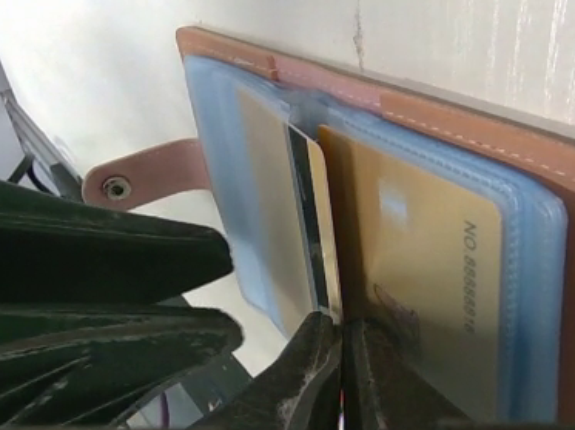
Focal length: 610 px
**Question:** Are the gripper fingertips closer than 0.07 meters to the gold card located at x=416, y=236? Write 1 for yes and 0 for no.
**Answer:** 1

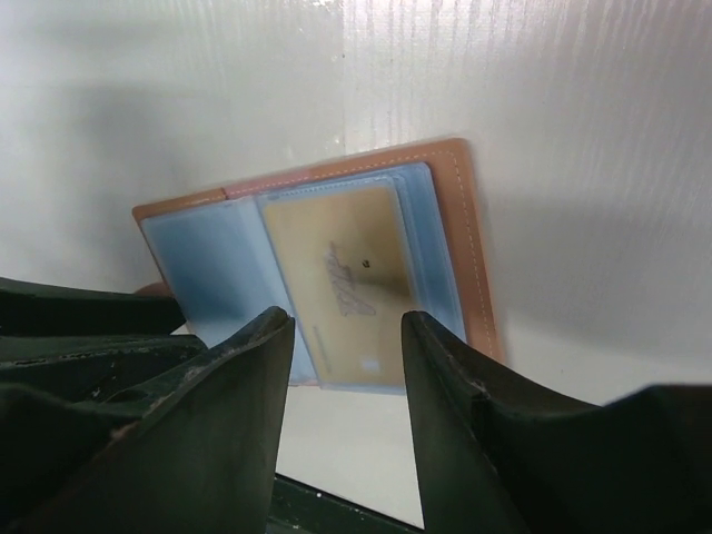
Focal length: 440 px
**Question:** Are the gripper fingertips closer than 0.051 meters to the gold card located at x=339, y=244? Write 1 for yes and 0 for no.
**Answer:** 1

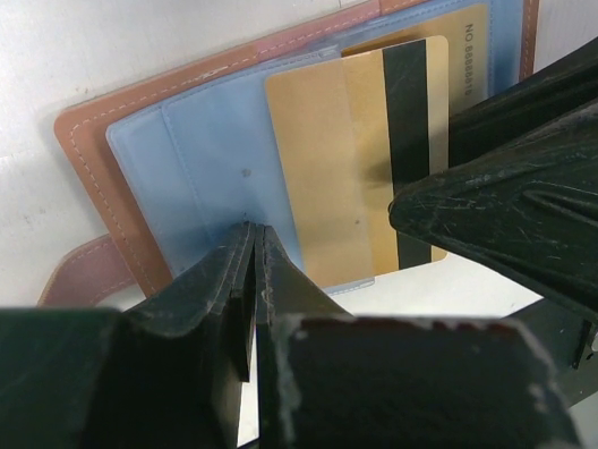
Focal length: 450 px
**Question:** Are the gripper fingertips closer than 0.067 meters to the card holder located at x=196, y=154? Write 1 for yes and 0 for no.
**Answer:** 1

